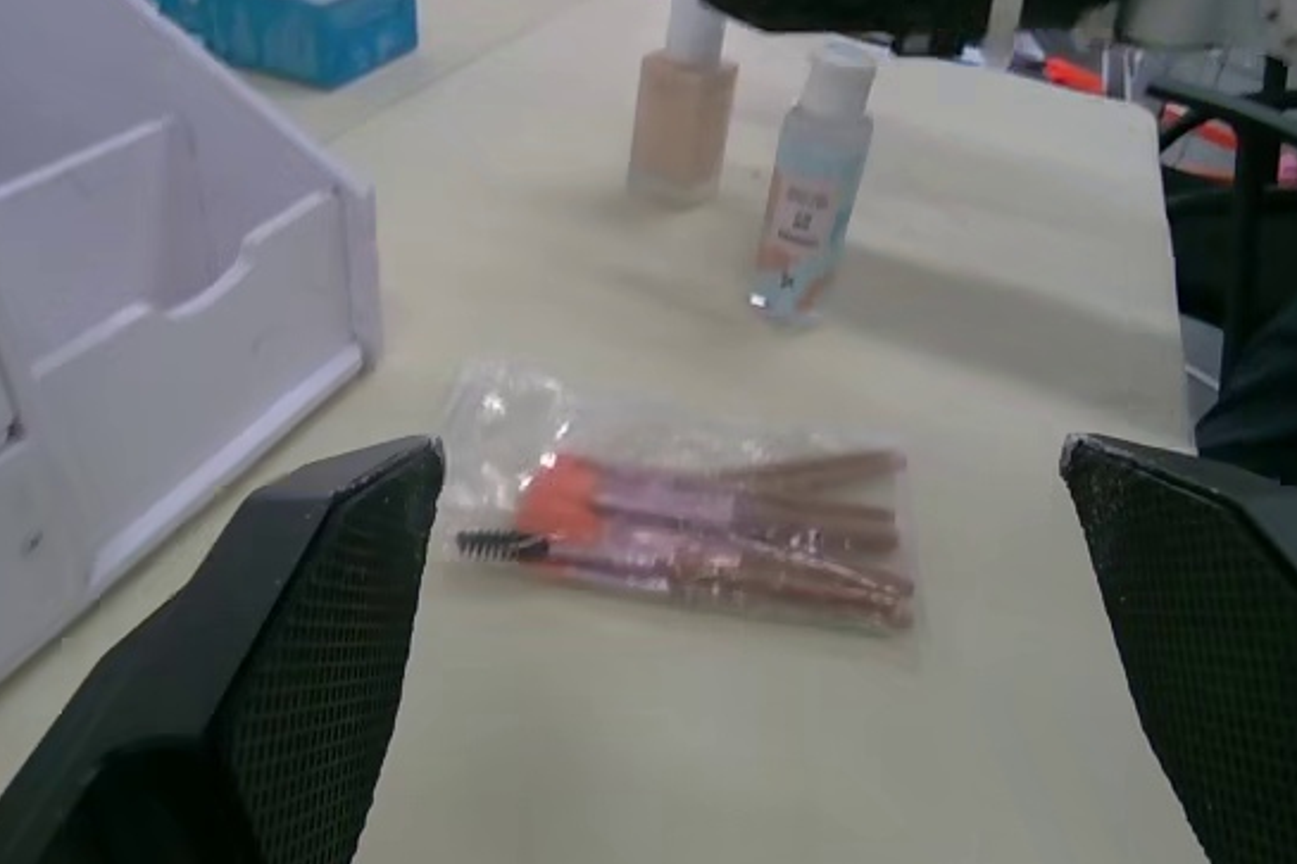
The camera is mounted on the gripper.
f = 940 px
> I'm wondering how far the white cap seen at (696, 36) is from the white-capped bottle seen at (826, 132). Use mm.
97 millimetres
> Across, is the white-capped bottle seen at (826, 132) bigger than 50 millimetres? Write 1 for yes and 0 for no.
0
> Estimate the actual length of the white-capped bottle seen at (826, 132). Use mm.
106 millimetres
